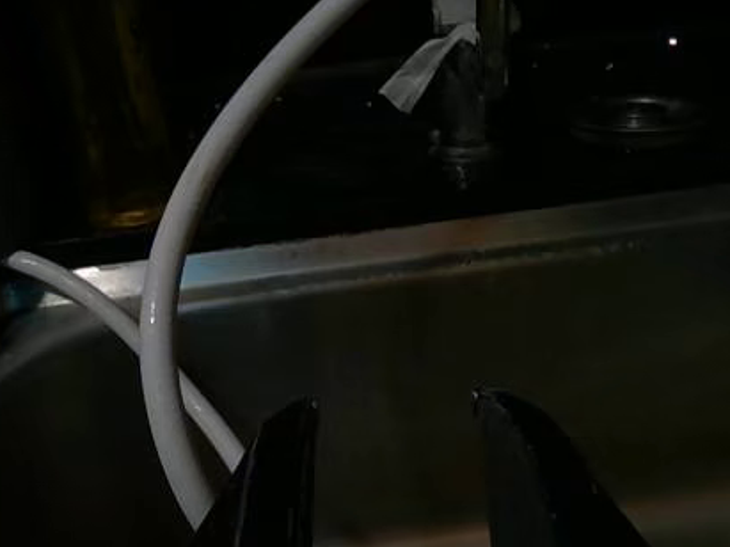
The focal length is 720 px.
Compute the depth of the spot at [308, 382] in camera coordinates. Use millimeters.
374 millimeters
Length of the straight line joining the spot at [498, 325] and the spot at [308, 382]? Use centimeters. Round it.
10 centimeters
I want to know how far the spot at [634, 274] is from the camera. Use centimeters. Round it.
38 centimeters
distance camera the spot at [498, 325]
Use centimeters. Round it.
38 centimeters
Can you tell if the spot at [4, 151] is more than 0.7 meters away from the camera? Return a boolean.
false
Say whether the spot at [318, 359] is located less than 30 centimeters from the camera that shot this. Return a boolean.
false
